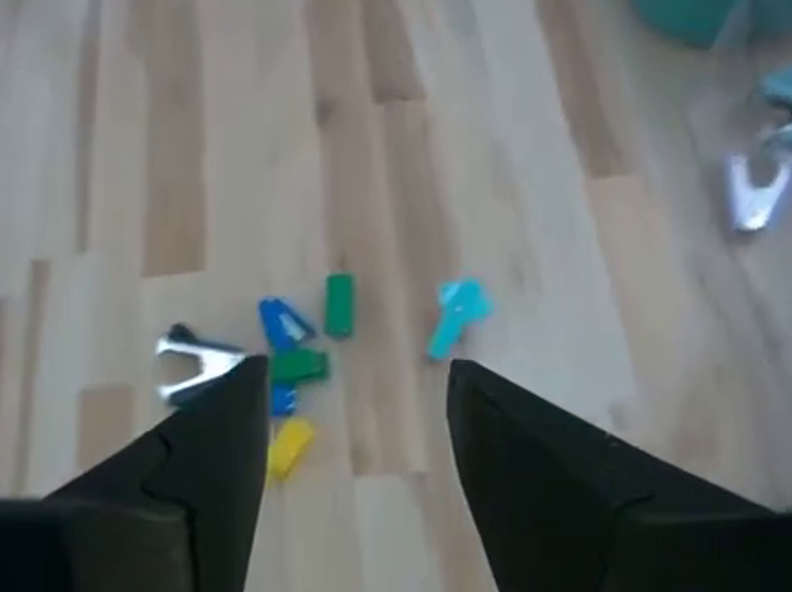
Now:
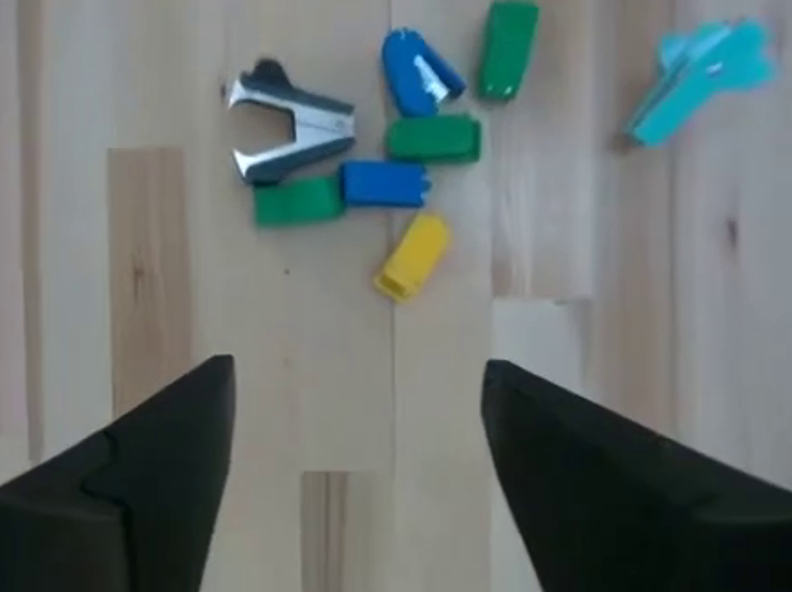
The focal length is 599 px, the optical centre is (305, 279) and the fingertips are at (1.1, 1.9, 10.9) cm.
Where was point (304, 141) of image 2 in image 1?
[207, 374]
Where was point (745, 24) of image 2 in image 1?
[465, 282]
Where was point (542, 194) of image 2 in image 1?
[378, 399]
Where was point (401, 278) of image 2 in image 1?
[280, 465]
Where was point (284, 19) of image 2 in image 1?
[196, 295]
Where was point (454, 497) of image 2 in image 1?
out of view
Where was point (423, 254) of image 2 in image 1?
[291, 447]
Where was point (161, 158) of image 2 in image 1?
[114, 393]
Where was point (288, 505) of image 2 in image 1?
out of view
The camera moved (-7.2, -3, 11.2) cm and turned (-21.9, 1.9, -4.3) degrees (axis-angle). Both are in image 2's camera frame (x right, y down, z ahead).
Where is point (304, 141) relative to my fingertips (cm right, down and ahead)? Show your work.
Same point in image 1: (207, 374)
Lens distortion: small
Without the rotation = (207, 374) rotated by (21.9, -1.9, 4.3) degrees = (186, 133)
Disparity in x = 186 - 304 = -118 px
Pixels from centre = 186 - 305 = -119 px
Depth = (focal length * move right - pixels from centre * move ahead) / disparity = (599 * (-7.2) - (-119) * 11.2) / (-118) = (-4312.8 - (-1332.8)) / (-118) = -2980 / (-118) = 25.3 cm
Right of the camera = (x - centre x) * depth / focal length = (304 - 305) * 25.3 / 599 = 0.0 cm
Down from the camera = (y - centre y) * depth / focal length = (141 - 279) * 25.3 / 599 = -5.8 cm
From the fingertips = (right, down, depth) - fingertips = (0.0, -5.8, 25.3) - (1.1, 1.9, 10.9) = (-1.1, -7.7, 14.4) cm
Between the fingers? no
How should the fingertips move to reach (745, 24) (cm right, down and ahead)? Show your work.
Same point in image 1: (465, 282)
Lens distortion: small
Without the rotation = (465, 282) rotated by (21.9, -1.9, 4.3) degrees = (463, 56)
Disparity in x = 463 - 745 = -282 px
Pixels from centre = 463 - 305 = 158 px
Depth = (focal length * move right - pixels from centre * move ahead) / disparity = (599 * (-7.2) - 158 * 11.2) / (-282) = (-4312.8 - 1769.6) / (-282) = -6082.4 / (-282) = 21.6 cm
Right of the camera: about 16.1 cm
Down from the camera: about -9.3 cm
From the fingertips = (right, down, depth) - fingertips = (16.1, -9.3, 21.6) - (1.1, 1.9, 10.9) = (15.0, -11.2, 10.7) cm
Between the fingers? no
